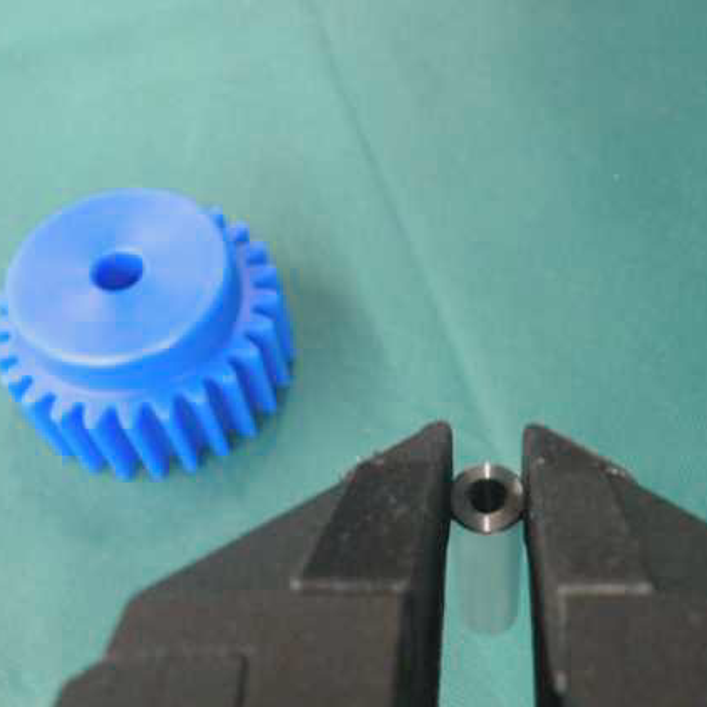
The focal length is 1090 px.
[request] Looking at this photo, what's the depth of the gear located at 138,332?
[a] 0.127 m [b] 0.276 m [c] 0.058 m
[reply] [b]
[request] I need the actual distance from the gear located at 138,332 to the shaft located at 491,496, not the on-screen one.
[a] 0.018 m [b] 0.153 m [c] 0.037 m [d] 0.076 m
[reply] [b]
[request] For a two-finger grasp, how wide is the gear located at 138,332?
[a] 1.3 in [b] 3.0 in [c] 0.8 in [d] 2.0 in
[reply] [b]
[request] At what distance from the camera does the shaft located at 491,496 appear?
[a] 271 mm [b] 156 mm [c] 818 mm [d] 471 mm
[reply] [b]
